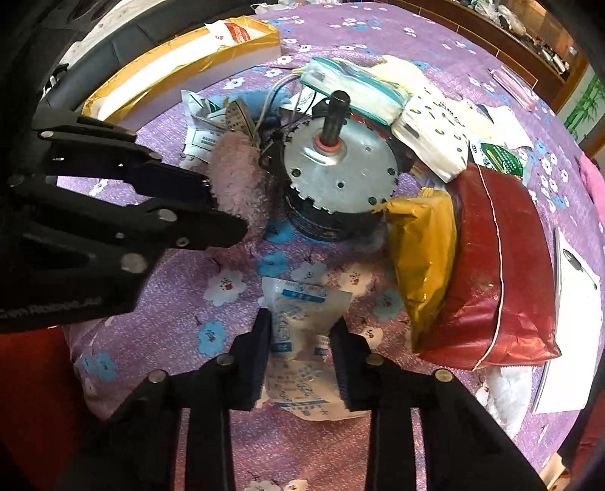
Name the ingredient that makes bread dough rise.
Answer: Yeast
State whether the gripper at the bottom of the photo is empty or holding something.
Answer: Holding something
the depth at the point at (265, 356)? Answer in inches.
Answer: Roughly 3.3 inches
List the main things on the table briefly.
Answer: White packet, red pouch, yellow packet, round metal-topped device, fuzzy pink item, yellow-edged box, paper, pen
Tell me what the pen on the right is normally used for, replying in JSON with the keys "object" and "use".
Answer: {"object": "pen", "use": "writing"}
